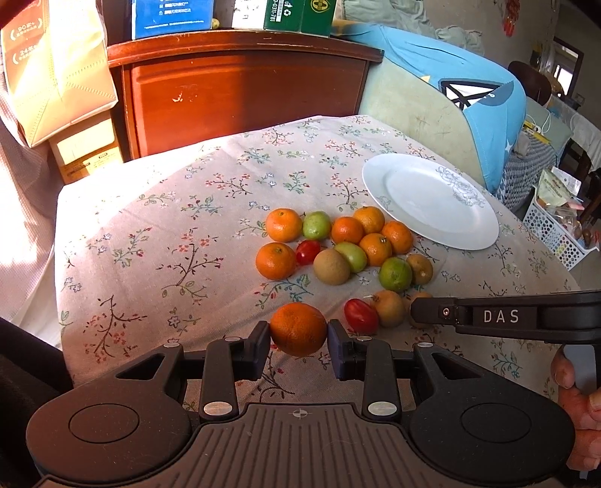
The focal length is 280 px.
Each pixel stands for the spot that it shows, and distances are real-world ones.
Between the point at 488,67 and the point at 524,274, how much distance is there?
0.335m

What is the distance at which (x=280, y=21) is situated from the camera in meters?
0.296

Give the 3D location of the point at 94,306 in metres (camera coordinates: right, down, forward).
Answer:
(-0.160, 0.036, 0.173)

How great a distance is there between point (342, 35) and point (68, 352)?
2.370 feet

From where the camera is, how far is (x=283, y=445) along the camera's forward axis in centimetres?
4.9

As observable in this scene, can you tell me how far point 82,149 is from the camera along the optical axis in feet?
1.149

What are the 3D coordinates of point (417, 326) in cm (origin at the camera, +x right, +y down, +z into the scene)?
(9.5, 5.5, 21.2)

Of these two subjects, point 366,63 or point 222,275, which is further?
point 366,63

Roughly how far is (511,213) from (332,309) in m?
0.376

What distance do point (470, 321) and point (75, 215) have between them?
0.369m

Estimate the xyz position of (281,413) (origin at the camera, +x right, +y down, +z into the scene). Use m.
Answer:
(-0.005, 0.037, 0.059)

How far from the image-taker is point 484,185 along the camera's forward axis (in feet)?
1.333

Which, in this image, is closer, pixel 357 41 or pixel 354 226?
pixel 354 226

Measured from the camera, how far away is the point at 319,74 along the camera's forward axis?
42.1 centimetres

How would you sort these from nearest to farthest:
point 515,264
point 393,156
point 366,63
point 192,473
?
1. point 192,473
2. point 515,264
3. point 393,156
4. point 366,63

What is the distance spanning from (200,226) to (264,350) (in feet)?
0.586

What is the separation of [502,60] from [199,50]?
2.126 m

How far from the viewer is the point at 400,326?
211 millimetres

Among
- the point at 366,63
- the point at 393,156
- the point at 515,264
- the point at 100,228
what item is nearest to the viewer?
the point at 100,228

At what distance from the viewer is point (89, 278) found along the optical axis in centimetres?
18.9

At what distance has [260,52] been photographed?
33.1 centimetres

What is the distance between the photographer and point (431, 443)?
46 mm
